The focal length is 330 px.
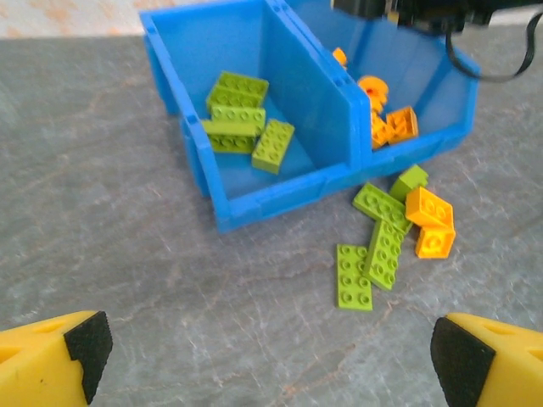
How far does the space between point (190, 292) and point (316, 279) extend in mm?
121

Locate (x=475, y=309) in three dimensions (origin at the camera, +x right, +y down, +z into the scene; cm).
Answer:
(20.3, 10.3, 32.3)

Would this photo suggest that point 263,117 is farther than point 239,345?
Yes

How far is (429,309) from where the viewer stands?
320 millimetres

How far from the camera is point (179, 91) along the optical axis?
0.957 feet

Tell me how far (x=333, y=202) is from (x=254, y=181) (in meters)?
0.091

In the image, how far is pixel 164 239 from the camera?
0.338m

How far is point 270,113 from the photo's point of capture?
0.439 m

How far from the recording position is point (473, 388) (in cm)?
7.6

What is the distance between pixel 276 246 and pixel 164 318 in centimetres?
12.6

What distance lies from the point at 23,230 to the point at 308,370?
0.308 metres

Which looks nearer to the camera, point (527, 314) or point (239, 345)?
point (239, 345)

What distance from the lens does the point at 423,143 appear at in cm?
36.1

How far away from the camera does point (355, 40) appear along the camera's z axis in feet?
1.594

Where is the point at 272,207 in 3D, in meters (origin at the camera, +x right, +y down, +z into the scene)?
(0.005, 0.003, 0.321)

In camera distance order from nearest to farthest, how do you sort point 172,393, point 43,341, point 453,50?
point 43,341
point 172,393
point 453,50

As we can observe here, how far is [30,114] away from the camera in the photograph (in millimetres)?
414
